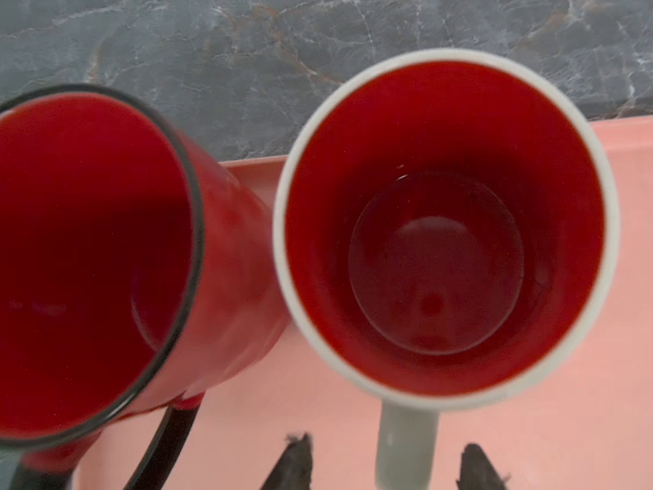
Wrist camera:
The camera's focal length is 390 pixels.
Suppose someone stood far beyond both objects, looking straight back toward the camera. Which would be nearer to them, the white handle or the white mug located at <442, 232>?
the white mug

Which would a lidar pulse from the camera bounce back from later: the white handle or the white mug located at <442, 232>?
the white mug

Does a push to the right in the image carry the red mug located at <54, 268> away from or toward the white handle?
toward

After rotating the image a quarter turn to the left, would the red mug located at <54, 268> sit above or below the white mug located at <442, 232>?
below

